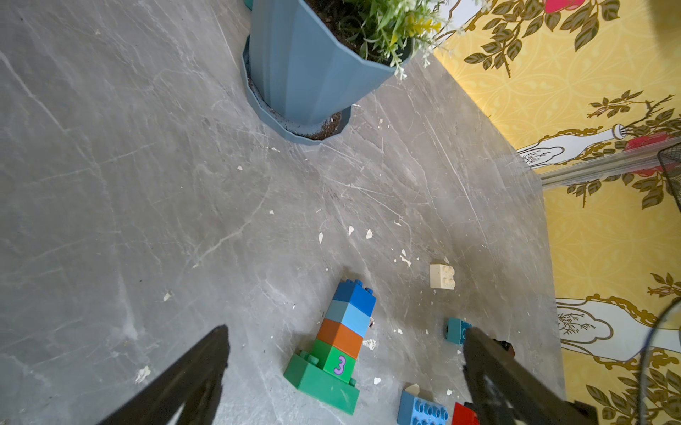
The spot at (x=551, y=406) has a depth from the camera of 5.9 cm.
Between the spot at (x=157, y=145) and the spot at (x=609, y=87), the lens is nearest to the spot at (x=157, y=145).
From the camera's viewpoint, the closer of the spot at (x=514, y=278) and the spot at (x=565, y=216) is the spot at (x=514, y=278).
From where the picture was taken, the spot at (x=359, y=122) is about 33.9 cm away.
